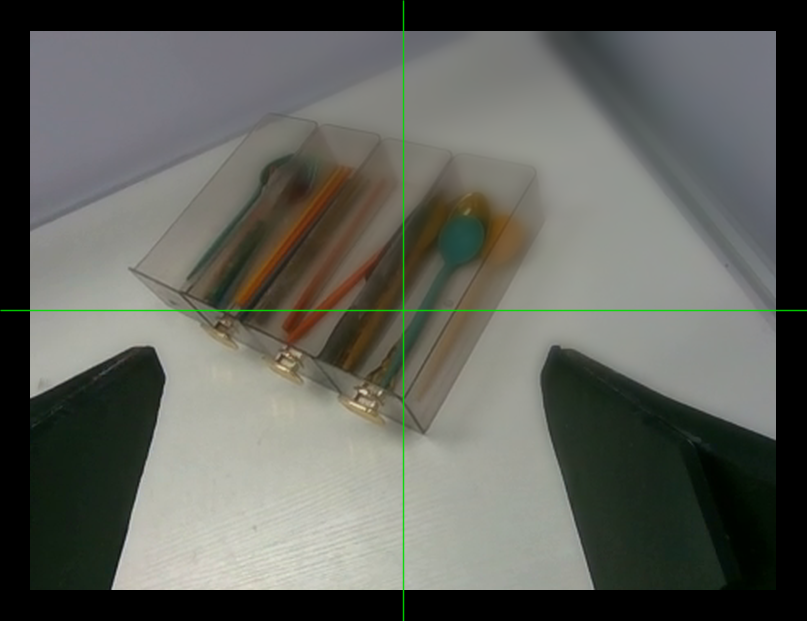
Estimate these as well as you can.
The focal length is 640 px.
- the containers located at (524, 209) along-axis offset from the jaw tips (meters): 0.300
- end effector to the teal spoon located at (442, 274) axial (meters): 0.275
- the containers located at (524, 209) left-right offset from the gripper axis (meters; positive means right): 0.142
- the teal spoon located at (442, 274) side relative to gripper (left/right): right
